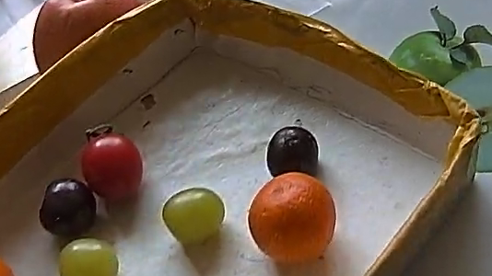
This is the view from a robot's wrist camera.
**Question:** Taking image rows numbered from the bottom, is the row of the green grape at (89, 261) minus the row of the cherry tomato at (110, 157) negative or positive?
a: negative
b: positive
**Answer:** a

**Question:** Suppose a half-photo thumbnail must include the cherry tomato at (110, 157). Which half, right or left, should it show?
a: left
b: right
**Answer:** a

